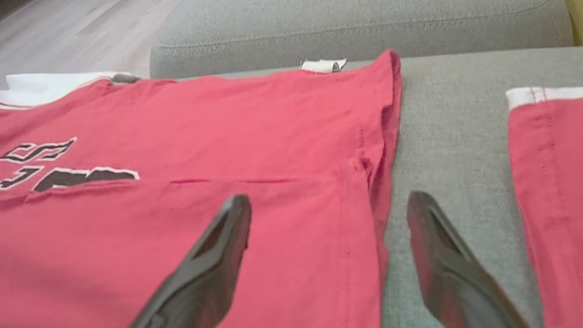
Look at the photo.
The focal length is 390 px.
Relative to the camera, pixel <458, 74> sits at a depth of 0.27 m.
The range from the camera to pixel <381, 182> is 0.19 m.
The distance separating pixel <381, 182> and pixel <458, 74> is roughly 0.13 m.
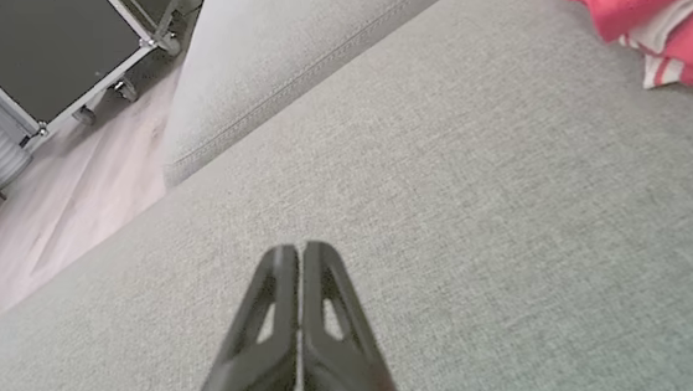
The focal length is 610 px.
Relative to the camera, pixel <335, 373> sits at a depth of 0.08 m.
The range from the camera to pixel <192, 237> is 0.35 m.
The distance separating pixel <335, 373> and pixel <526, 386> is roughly 0.12 m.
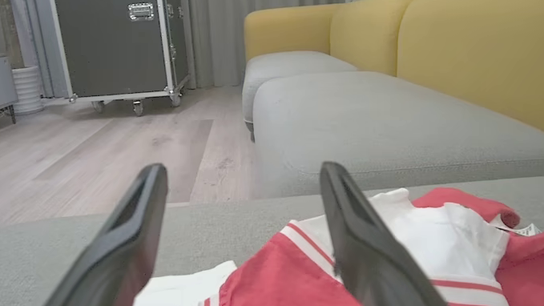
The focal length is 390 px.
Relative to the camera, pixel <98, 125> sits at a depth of 2.42 m.
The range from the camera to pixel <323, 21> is 2.74 m.
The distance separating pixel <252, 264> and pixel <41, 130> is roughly 2.58 m.
